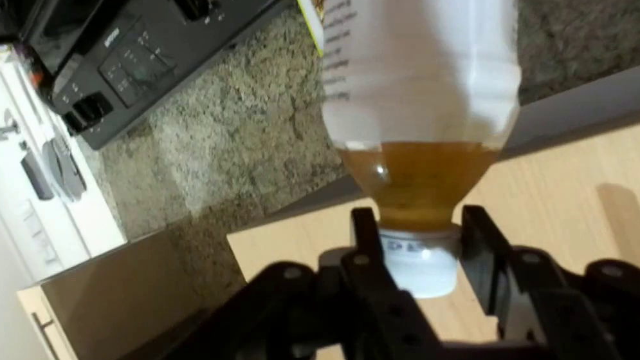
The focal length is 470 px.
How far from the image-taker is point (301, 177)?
801 millimetres

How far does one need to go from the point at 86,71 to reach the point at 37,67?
26.6 centimetres

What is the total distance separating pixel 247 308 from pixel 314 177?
67.8cm

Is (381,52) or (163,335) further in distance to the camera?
(163,335)

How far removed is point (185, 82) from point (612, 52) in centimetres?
63.4

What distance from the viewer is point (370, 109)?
140 mm

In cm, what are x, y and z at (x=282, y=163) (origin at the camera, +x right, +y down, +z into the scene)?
(-6.4, -2.8, 82.2)

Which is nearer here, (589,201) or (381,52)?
(381,52)

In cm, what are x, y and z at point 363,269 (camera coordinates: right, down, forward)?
(1.1, 2.3, 12.1)

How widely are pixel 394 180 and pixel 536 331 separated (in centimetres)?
6.4

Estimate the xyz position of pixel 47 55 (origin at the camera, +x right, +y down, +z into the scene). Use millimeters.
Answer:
(-624, -284, 1114)

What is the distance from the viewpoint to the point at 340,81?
0.147 metres

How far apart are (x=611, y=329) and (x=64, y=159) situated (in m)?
1.631

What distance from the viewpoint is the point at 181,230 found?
114.8cm

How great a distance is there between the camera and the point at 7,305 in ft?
7.675

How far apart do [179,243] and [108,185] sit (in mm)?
322

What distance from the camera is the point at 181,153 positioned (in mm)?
1027

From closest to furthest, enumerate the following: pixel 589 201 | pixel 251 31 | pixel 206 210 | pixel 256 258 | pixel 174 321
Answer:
1. pixel 589 201
2. pixel 256 258
3. pixel 251 31
4. pixel 206 210
5. pixel 174 321

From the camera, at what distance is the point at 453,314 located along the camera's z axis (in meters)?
0.343

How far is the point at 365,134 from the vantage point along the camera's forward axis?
0.142 metres

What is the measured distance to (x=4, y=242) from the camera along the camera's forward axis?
7.835 ft

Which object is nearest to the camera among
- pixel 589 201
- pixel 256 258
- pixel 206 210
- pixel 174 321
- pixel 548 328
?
pixel 548 328

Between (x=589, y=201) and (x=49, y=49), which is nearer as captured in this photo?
(x=589, y=201)
